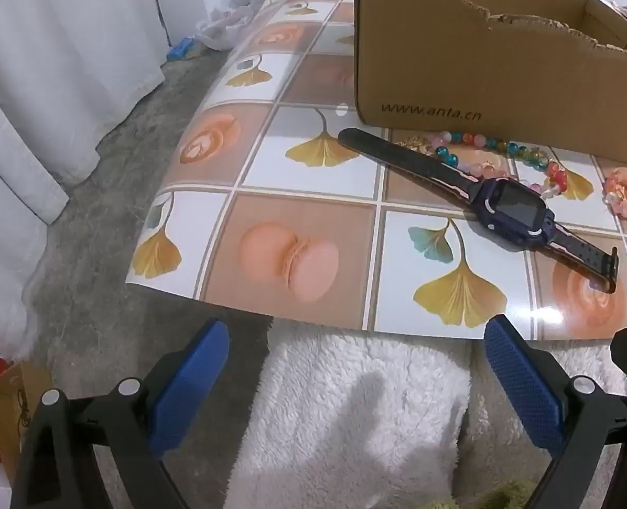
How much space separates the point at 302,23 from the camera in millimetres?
356

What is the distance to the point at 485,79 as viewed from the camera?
178mm

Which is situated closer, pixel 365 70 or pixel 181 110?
pixel 365 70

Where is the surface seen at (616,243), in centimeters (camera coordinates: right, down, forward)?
(22.3, -0.4, 16.0)

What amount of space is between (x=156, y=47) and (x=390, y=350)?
5.723 feet

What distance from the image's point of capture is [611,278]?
0.461 feet

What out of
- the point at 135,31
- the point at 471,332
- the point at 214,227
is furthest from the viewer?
the point at 135,31

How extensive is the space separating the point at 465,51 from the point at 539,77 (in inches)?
2.41

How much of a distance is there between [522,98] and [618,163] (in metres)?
0.140

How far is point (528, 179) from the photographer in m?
0.196

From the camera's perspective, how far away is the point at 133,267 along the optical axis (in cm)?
20.3

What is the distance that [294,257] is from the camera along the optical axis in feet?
0.621

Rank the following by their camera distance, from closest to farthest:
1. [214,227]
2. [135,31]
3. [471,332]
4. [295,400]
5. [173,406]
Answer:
[173,406]
[471,332]
[295,400]
[214,227]
[135,31]

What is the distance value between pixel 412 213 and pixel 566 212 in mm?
122

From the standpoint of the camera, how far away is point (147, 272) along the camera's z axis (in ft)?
0.651

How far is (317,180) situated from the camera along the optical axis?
0.215 meters

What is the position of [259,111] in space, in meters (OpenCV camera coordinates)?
(-0.050, -0.123, 0.260)

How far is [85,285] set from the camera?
0.771 m

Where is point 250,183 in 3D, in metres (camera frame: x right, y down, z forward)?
(-0.045, -0.050, 0.221)

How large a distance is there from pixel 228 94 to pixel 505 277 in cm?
28.6

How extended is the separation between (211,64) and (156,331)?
116.0 cm

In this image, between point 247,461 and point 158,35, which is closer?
point 247,461

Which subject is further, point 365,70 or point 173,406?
point 365,70
